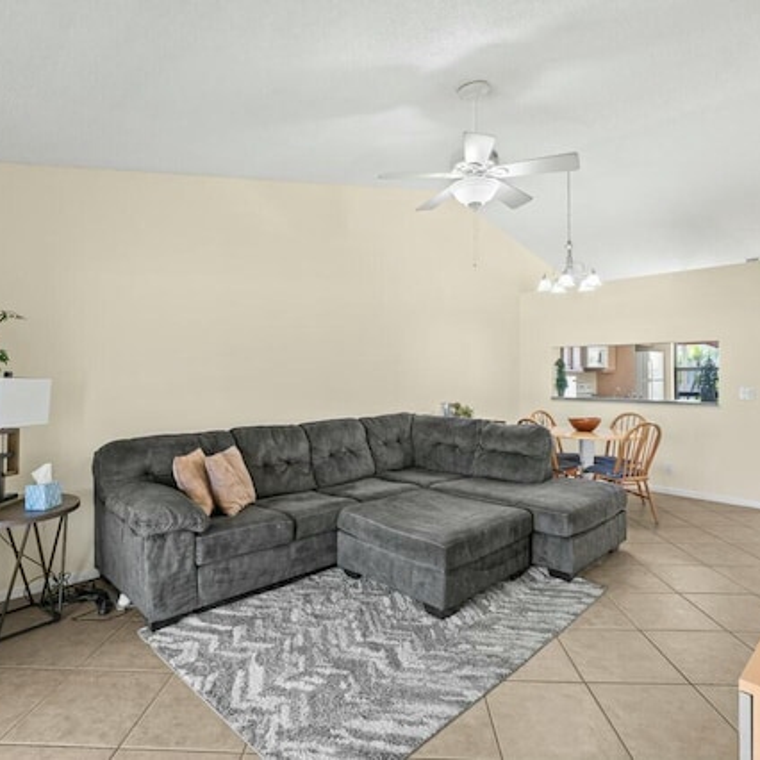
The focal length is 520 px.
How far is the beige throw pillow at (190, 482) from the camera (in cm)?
303.9
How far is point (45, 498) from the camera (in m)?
2.610
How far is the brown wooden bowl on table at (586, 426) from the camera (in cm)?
468.0
